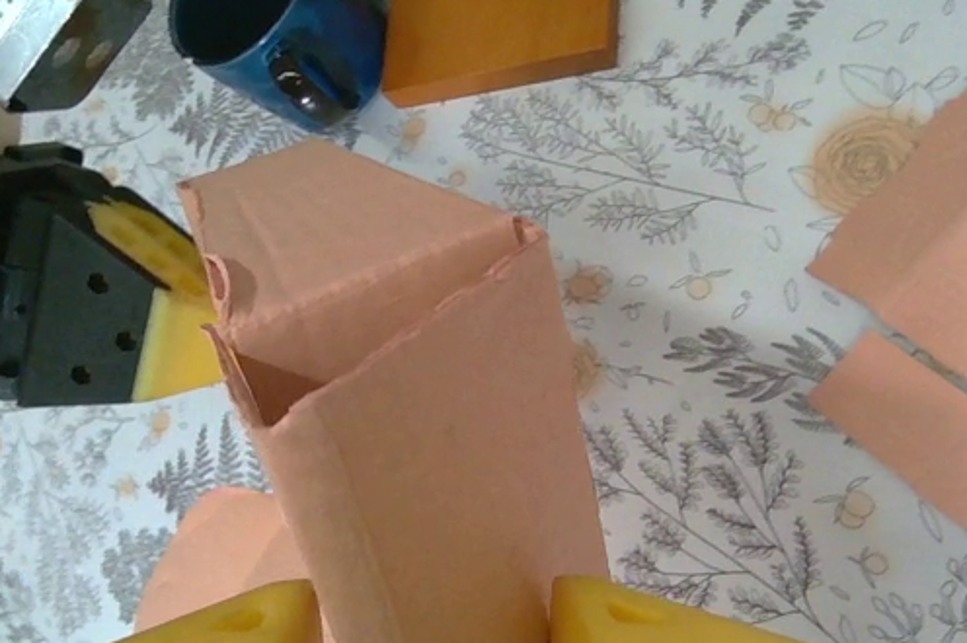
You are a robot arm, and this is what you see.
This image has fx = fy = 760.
Would a small pan to the right move the blue mug closer to the edge of the picture? Format: JSON
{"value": "yes"}
When the blue mug is dragged toward the photo's centre, which side of it leads, right or left? Format: JSON
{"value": "right"}
